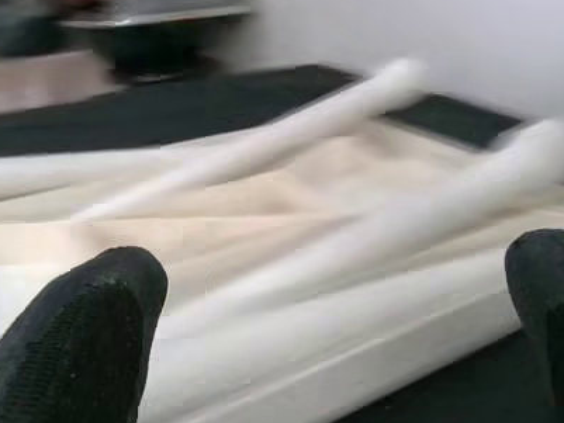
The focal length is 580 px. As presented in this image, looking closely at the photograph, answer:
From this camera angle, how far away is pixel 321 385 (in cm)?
24.5

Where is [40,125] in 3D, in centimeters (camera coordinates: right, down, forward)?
(-34.7, -12.3, 82.3)

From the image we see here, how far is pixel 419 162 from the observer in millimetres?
494

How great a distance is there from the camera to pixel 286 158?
0.55 metres

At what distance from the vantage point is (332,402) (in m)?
0.25

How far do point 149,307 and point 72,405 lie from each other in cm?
2.7

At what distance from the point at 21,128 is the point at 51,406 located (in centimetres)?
84.8

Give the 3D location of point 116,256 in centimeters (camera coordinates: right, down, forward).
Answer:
(-2.7, 0.7, 9.5)

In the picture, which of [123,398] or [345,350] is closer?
[123,398]

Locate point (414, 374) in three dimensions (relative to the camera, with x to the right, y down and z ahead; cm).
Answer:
(6.3, 7.8, 26.8)

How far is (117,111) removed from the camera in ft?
2.76

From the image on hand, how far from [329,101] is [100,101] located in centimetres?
45.0

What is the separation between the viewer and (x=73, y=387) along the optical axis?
0.07m

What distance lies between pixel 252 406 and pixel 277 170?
324 mm

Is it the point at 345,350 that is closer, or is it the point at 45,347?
the point at 45,347

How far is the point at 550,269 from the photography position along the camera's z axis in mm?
85

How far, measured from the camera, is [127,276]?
8.7 cm

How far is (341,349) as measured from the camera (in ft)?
0.81

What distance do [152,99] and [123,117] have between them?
2.91 inches

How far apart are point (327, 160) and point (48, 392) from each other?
0.48 m
